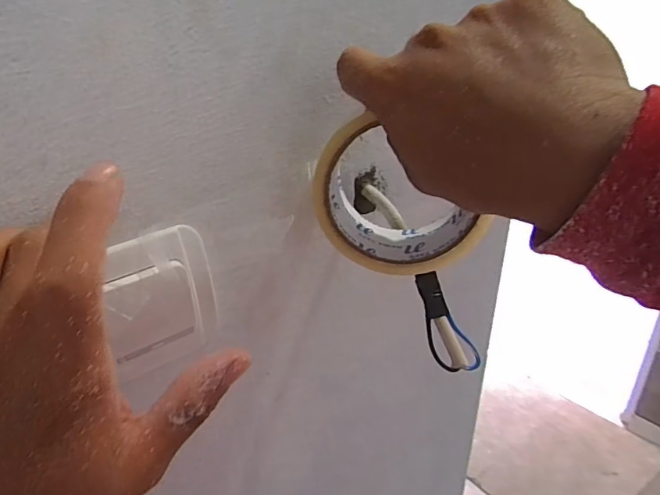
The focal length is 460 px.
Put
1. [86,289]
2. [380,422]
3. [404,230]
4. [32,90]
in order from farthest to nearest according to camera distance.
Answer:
[380,422] > [404,230] > [32,90] > [86,289]

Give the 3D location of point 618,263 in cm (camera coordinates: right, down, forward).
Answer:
(10.0, 0.6, 17.8)

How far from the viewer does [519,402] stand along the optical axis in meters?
2.26

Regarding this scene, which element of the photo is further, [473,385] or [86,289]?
[473,385]

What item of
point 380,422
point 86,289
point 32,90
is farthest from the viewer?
point 380,422

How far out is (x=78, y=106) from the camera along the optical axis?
0.19m

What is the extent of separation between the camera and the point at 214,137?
23.7 centimetres

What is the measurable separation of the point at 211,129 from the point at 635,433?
8.567 feet

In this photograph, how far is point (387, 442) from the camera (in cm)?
47.3

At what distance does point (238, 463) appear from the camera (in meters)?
0.33

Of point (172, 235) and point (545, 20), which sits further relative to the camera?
point (172, 235)

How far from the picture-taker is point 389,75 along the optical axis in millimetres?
204

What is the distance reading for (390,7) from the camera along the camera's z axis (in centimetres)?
28.2

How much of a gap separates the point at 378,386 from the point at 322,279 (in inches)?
5.51

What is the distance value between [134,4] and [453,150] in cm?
14.9

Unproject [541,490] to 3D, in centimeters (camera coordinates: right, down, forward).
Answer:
(77.3, 90.7, 183.2)

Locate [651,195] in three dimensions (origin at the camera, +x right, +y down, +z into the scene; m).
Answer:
(0.101, -0.016, 0.162)

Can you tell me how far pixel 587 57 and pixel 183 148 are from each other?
0.17 m

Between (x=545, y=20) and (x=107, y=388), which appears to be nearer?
(x=107, y=388)

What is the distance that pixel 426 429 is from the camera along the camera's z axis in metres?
0.51

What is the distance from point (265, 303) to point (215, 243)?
60mm

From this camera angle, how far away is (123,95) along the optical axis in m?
0.20

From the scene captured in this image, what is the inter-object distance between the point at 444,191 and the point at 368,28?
0.12 metres
